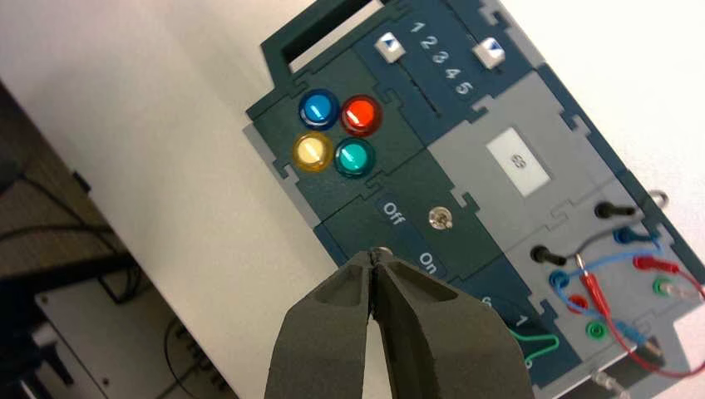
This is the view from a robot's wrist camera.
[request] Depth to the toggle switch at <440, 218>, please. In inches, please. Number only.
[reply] 10.7
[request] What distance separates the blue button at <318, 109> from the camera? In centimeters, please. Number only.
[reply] 27.5
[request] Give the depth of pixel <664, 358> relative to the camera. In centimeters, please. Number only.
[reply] 25.7
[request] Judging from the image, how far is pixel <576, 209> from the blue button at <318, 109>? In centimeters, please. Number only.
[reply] 21.0
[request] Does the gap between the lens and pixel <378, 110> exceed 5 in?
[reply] yes
